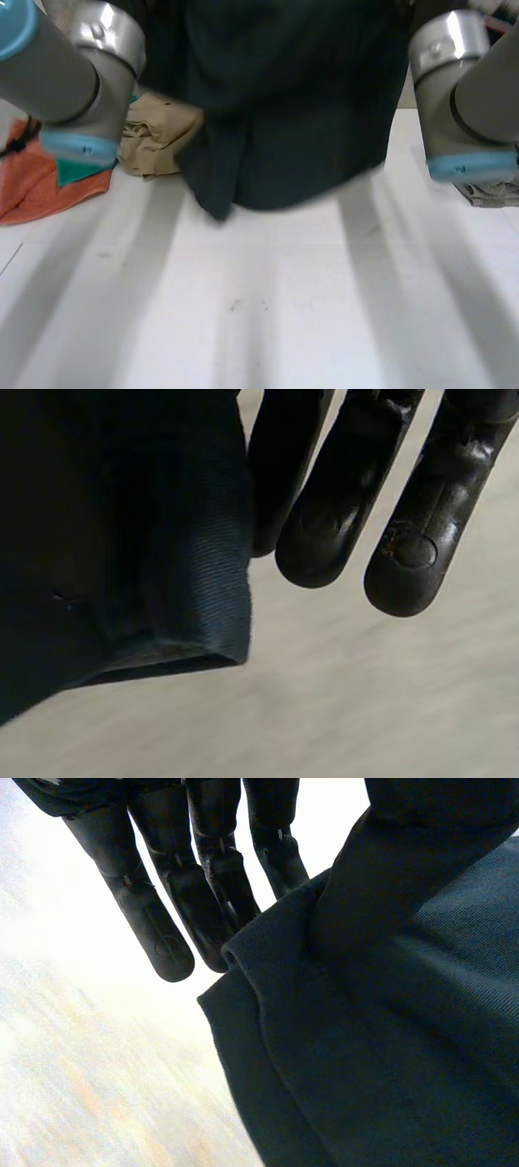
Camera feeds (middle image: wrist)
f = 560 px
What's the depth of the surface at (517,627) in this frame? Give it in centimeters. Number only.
68.8
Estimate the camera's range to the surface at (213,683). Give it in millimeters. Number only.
575
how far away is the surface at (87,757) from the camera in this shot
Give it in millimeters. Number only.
528
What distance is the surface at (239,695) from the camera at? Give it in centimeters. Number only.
58.0
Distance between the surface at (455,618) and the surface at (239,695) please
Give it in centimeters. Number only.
27.6
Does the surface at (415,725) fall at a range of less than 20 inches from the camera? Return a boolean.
False
